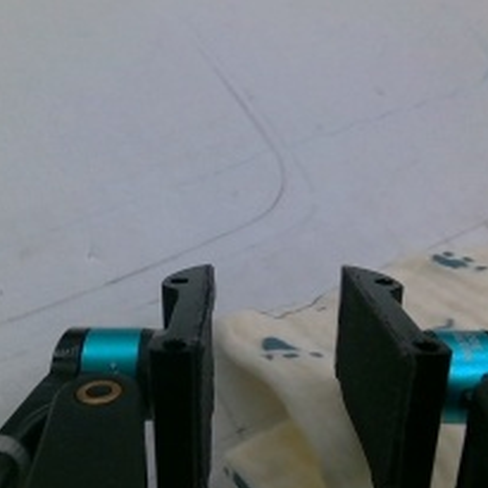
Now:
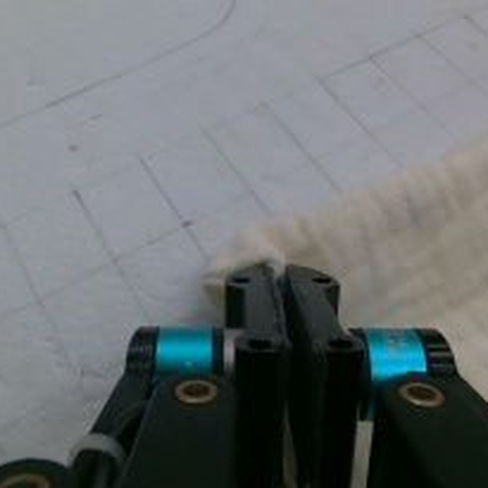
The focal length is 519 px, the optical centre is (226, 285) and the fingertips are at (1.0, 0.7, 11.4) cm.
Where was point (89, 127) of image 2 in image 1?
[146, 312]
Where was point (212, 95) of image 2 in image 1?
[263, 287]
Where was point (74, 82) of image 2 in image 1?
[133, 259]
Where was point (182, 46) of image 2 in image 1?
[234, 229]
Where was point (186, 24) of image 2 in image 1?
[239, 206]
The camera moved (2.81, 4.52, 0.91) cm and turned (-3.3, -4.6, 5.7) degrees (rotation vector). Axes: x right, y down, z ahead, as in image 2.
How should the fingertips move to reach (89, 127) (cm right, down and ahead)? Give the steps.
In image 1: (146, 312)
Lens distortion: small
Without the rotation = (146, 312) rotated by (3.3, 4.6, -5.7) degrees = (190, 288)
Parallax in y = 288 - 127 = 161 px
Pixels from centre = 288 - 285 = 3 px
Depth = (focal length * move down - pixels from centre * move ahead) / parallax = (519 * 4.52 - 3 * 0.91) / 161 = (2345.88 - 2.73) / 161 = 2343.15 / 161 = 14.6 cm
Right of the camera = (x - centre x) * depth / focal length = (89 - 226) * 14.6 / 519 = -3.9 cm
Down from the camera = (y - centre y) * depth / focal length = (127 - 285) * 14.6 / 519 = -4.4 cm
Offset = (right, down, depth) - fingertips = (-3.9, -4.4, 14.6) - (1.0, 0.7, 11.4) = (-4.9, -5.1, 3.2) cm
Is that point where the fingertips would close? no
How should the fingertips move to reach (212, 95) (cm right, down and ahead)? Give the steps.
In image 1: (263, 287)
Lens distortion: small
Without the rotation = (263, 287) rotated by (3.3, 4.6, -5.7) degrees = (304, 251)
Parallax in y = 251 - 95 = 156 px
Pixels from centre = 251 - 285 = -34 px
Depth = (focal length * move down - pixels from centre * move ahead) / parallax = (519 * 4.52 - (-34) * 0.91) / 156 = (2345.88 - (-30.94)) / 156 = 2376.82 / 156 = 15.2 cm
Right of the camera = (x - centre x) * depth / focal length = (212 - 226) * 15.2 / 519 = -0.4 cm
Down from the camera = (y - centre y) * depth / focal length = (95 - 285) * 15.2 / 519 = -5.6 cm
Offset = (right, down, depth) - fingertips = (-0.4, -5.6, 15.2) - (1.0, 0.7, 11.4) = (-1.4, -6.3, 3.8) cm
Is that point where the fingertips would close? no
